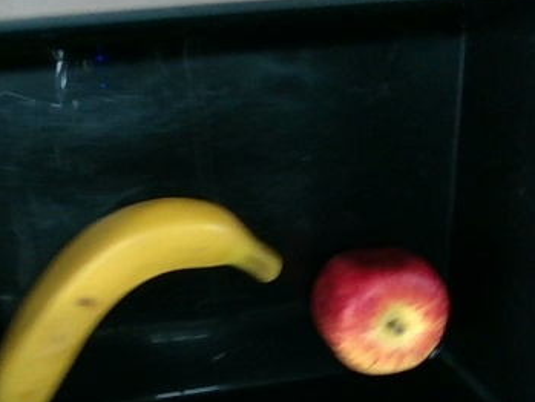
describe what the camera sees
A yellow banana and a red and yellow apple are lying in a dark, scuffed bin, with the banana partly cut off at the left edge.

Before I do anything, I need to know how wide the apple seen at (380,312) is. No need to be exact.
~74 mm

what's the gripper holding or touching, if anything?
Can't tell, no gripper in view

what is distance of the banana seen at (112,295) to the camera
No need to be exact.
~313 mm

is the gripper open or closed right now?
Can't tell, the gripper isn't visible in this view.

